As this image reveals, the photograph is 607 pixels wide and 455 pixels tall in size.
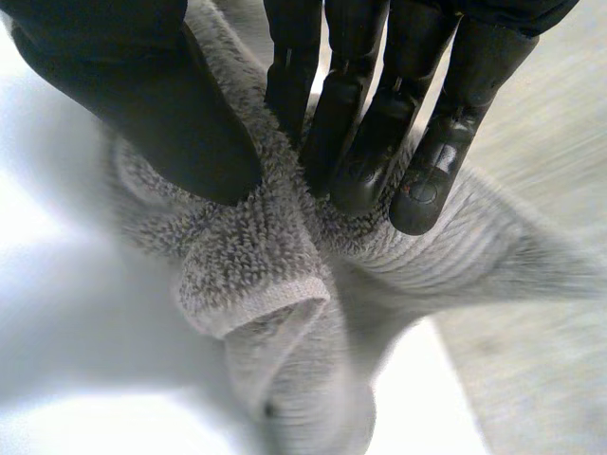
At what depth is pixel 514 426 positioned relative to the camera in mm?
528

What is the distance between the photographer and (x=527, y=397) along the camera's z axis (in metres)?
0.524

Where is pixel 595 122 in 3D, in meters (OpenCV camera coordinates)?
(0.427, -0.147, 0.535)

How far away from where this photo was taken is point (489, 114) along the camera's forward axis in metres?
0.615

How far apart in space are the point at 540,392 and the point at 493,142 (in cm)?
38.0

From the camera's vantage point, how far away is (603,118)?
1.740 feet

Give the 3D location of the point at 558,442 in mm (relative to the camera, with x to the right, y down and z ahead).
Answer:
(348, 294, 499)

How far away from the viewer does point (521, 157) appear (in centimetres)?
57.9

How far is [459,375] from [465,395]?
0.030 m

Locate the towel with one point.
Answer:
(257, 275)

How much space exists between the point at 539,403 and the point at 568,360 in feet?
0.238

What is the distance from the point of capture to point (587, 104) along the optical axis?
21.40 inches

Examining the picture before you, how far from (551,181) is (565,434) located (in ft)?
1.151

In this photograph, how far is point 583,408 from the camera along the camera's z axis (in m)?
0.491

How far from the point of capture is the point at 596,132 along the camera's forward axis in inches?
20.97
